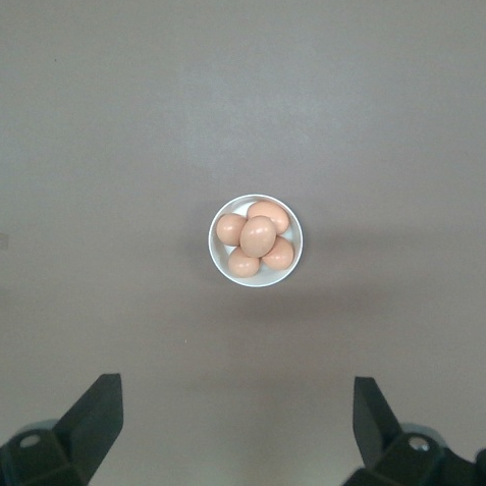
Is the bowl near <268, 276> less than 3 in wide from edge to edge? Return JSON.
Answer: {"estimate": false}
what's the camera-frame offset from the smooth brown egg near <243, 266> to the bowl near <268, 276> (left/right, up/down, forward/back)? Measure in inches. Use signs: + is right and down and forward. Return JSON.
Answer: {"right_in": 1.3, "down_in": 0.6, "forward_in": 0.6}
